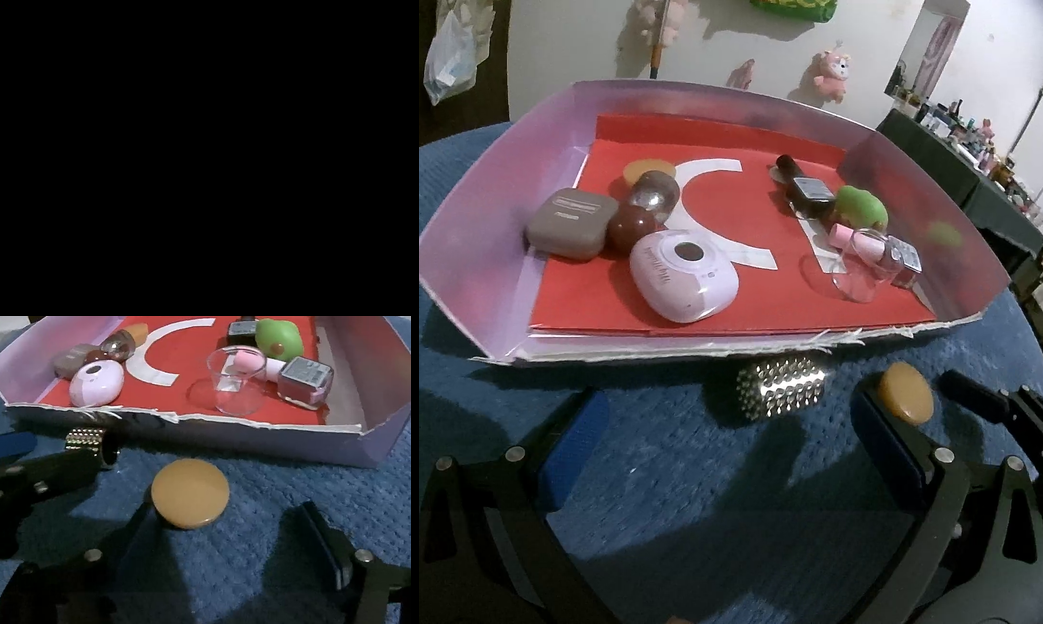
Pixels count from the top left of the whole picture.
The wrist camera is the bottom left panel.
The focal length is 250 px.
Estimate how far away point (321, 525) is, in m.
0.094
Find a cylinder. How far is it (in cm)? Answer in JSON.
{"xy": [85, 439], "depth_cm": 13.4}
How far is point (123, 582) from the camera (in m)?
0.068
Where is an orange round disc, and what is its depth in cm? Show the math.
Pixel: (190, 487)
Edge pixels: (164, 519), (216, 466)
Size in pixels = sqrt((216 - 164)**2 + (519 - 466)**2) = 74 px
Physical size ~ 3.8 cm
Depth = focal length * physical size / size in pixels = 250 * 3.8 / 74 = 12.8 cm
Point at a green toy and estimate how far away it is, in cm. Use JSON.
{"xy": [278, 338], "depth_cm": 17.6}
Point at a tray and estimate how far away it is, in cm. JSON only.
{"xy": [267, 436], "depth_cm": 12.0}
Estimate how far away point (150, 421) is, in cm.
12.5
